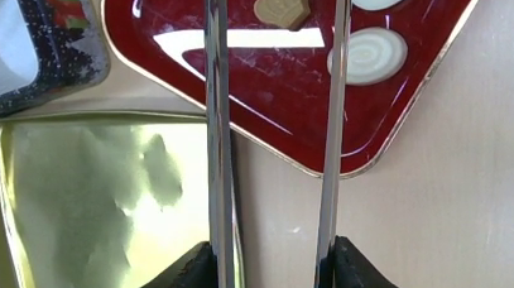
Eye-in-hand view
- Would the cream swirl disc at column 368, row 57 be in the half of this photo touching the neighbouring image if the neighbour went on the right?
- Yes.
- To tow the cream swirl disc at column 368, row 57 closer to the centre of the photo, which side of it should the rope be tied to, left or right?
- Left.
